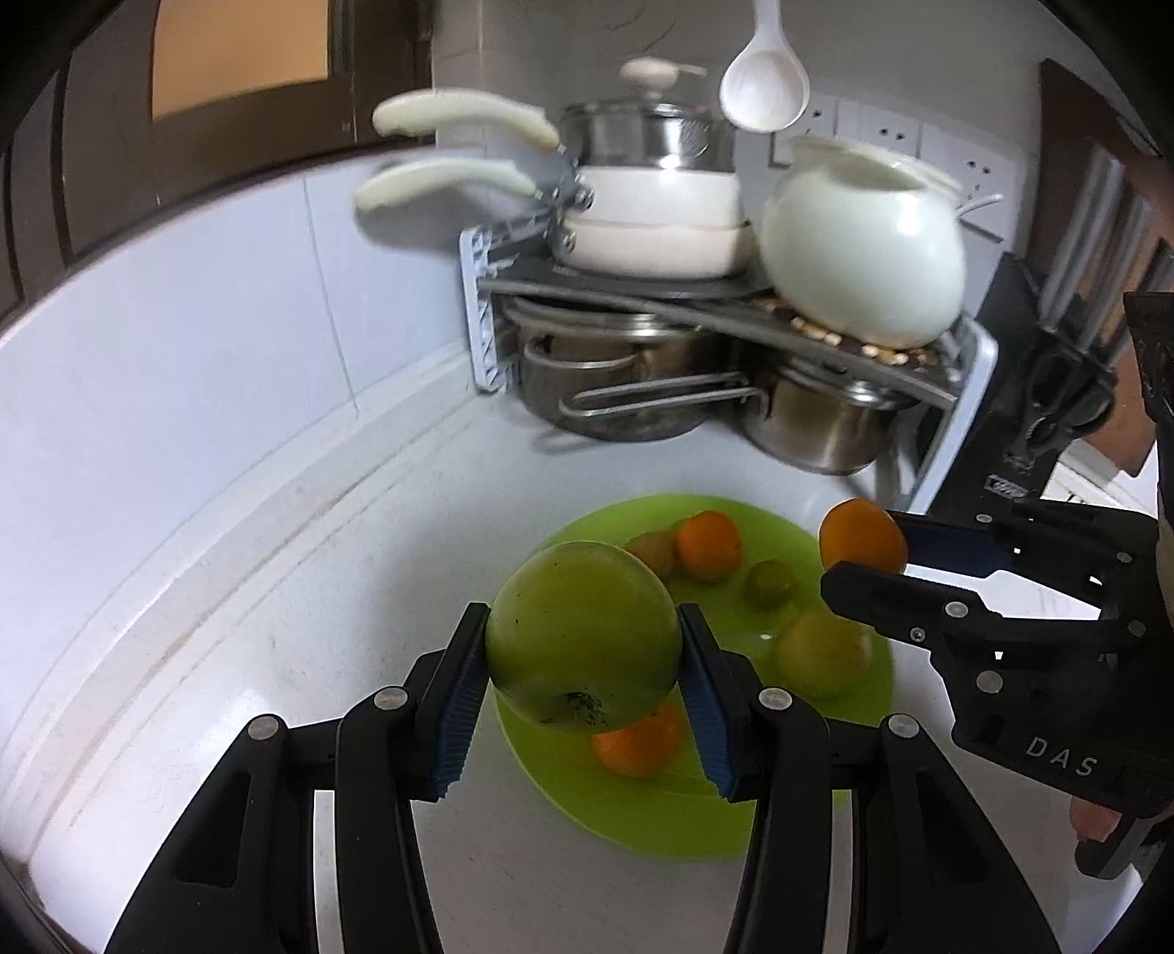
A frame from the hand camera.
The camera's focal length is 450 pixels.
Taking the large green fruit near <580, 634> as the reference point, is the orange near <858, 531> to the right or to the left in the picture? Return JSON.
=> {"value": "right"}
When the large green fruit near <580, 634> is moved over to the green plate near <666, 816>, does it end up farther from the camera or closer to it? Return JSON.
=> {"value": "farther"}
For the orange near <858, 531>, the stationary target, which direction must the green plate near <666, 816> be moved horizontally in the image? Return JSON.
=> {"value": "right"}
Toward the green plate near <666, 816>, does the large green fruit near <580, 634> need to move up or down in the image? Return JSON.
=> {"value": "down"}
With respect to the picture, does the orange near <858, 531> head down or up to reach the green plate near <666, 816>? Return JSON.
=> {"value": "down"}
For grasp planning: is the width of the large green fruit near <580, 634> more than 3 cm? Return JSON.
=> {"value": true}
